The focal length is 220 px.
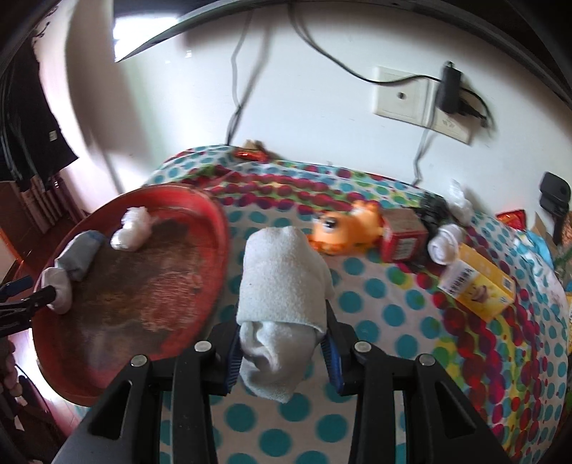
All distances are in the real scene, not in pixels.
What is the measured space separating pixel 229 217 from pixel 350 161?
240mm

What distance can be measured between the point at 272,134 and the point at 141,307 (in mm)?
368

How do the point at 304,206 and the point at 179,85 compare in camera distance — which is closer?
the point at 304,206

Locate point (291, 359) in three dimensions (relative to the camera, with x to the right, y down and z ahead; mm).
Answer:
(4, 45, 79)

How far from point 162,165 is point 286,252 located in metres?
0.441

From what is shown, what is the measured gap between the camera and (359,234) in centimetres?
21.9

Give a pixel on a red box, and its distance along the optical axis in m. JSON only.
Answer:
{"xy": [404, 238], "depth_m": 0.199}

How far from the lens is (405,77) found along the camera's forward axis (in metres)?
0.215

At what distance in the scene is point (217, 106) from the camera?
0.378m

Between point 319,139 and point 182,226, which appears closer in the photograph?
point 182,226

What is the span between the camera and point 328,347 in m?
0.087

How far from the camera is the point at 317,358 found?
16.3 cm

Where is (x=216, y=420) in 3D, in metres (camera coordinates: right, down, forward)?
(-0.051, 0.137, 0.126)

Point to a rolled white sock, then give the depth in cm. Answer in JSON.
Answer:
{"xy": [282, 286], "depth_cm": 9.2}

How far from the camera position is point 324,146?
1.204 feet

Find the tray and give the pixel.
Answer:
[215,228]

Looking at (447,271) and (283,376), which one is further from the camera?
(447,271)

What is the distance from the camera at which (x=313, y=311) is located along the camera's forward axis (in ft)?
0.281

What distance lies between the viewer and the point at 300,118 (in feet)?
1.130

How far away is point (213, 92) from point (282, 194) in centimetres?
28.0

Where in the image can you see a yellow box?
(479, 286)

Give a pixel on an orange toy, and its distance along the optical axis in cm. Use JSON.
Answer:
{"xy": [343, 231], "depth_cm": 20.8}
